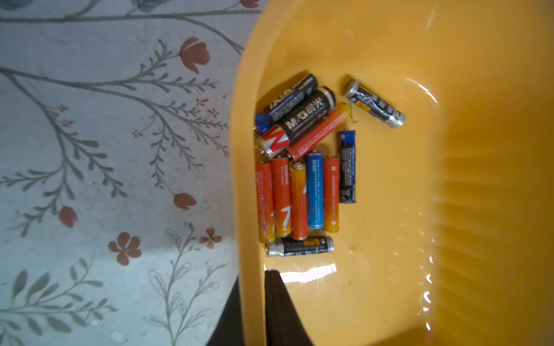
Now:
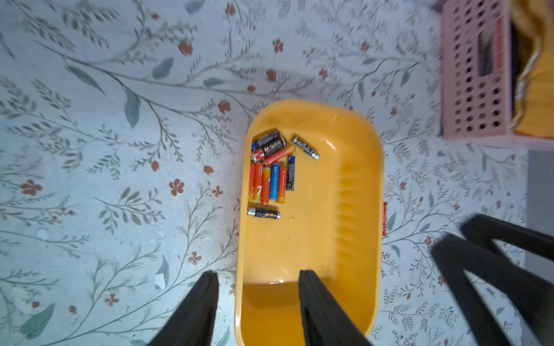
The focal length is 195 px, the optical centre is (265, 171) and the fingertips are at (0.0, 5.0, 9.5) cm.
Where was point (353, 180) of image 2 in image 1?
[481, 161]
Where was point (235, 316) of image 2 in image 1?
out of view
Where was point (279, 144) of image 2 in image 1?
[319, 107]
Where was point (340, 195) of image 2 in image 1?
[444, 189]
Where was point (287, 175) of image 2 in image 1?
[341, 174]
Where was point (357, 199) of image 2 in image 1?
[493, 201]
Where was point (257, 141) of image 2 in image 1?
[268, 111]
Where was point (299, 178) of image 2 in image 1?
[363, 173]
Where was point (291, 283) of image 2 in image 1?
out of view
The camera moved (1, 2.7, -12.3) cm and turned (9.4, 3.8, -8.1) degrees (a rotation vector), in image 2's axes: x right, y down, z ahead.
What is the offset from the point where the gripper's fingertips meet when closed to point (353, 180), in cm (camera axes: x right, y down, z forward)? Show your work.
In image 1: (481, 161)
Lens distortion: small
With the camera's turn undone = (481, 161) rotated by (-9.4, -3.8, 8.1) degrees = (455, 221)
Disparity in x = 455 - 353 = 102 px
Pixels from centre = 455 - 265 = 190 px
Depth = (focal length × move right - pixels from centre × move ahead) / disparity = (195 × 1 - 190 × (-12.3)) / 102 = (195 - (-2337)) / 102 = 2532 / 102 = 24.8 cm
Right of the camera ≈ 11.4 cm
Down from the camera ≈ 1.1 cm
From the fingertips = (right, down, depth) - fingertips = (11.4, 1.1, 24.8) - (0.0, 5.0, 9.5) = (11.4, -3.9, 15.3) cm
Between the fingers? no
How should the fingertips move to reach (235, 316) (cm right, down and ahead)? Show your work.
In image 1: out of view, so can't triangulate
Depth ≈ 16.6 cm
Right of the camera ≈ -2.5 cm
Down from the camera ≈ 11.6 cm
From the fingertips = (right, down, depth) - fingertips = (-2.5, 11.6, 16.6) - (0.0, 5.0, 9.5) = (-2.5, 6.6, 7.1) cm
Between the fingers? no
